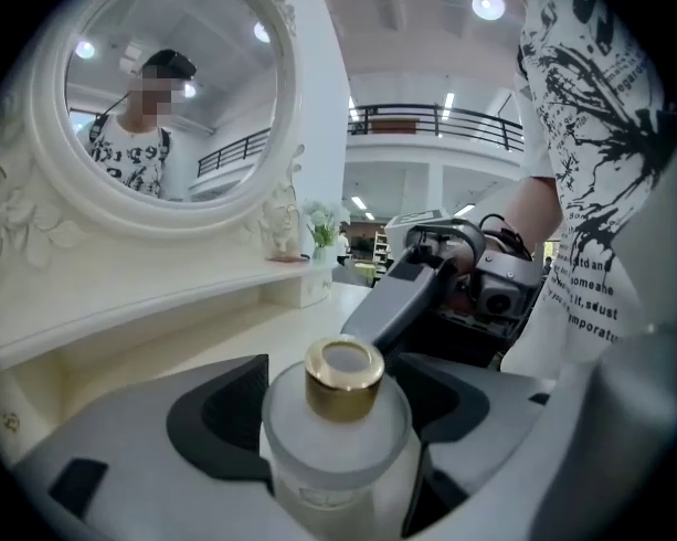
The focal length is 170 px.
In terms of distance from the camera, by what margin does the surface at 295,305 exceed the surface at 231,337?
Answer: 136mm more distance.
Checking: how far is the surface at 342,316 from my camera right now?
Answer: It's roughly 335mm from the lens.
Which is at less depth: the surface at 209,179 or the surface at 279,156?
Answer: The surface at 279,156 is closest.
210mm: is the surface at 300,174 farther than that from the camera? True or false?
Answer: True.
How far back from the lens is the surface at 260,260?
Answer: Estimated at 360mm.
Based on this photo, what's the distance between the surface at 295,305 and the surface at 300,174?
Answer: 385mm or so.
